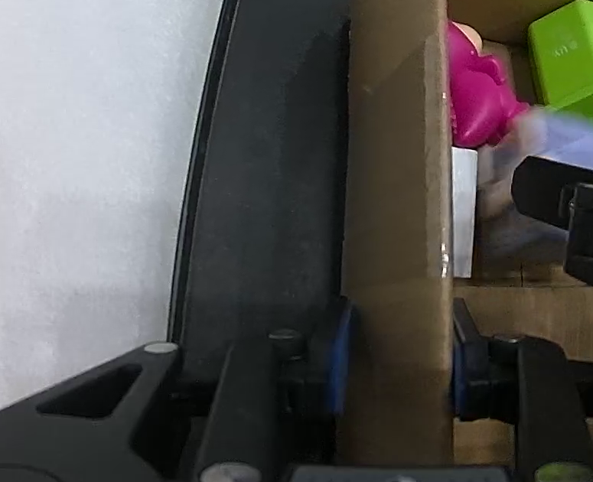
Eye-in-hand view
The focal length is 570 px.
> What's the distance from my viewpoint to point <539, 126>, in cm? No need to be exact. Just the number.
18
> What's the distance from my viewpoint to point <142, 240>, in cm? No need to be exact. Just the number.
21
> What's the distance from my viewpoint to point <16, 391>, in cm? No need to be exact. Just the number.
19
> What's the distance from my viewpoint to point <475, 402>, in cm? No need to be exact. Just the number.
10
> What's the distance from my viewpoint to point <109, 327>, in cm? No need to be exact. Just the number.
20
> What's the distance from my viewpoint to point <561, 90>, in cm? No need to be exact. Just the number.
20
